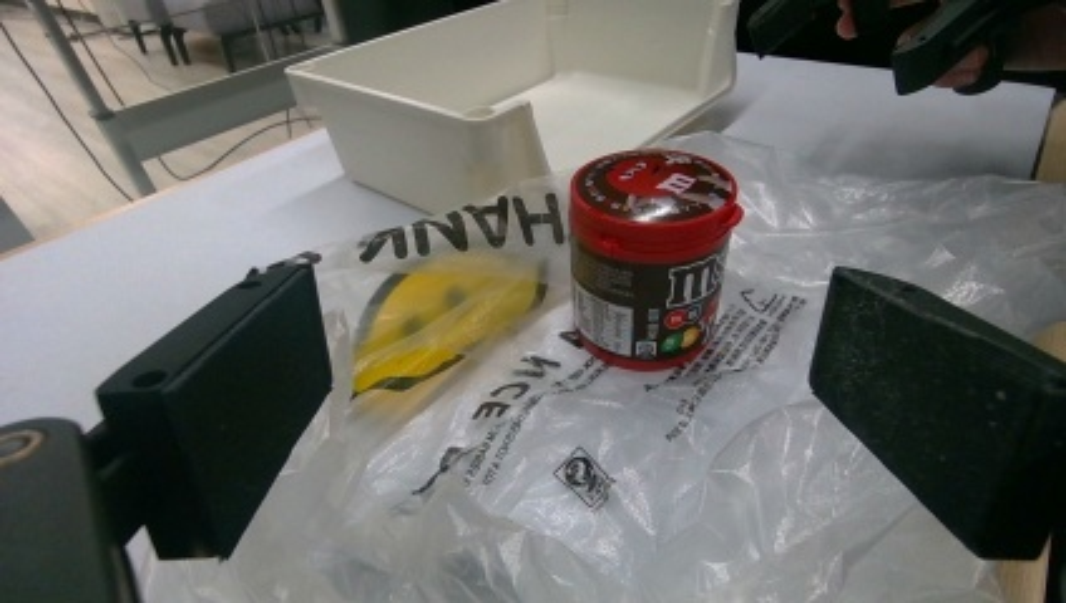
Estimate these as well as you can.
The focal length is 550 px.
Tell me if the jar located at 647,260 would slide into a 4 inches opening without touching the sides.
Yes
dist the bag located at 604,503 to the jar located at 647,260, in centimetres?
8.6 centimetres
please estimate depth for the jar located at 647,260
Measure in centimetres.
19.8 centimetres
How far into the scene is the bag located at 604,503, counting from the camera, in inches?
7.3 inches
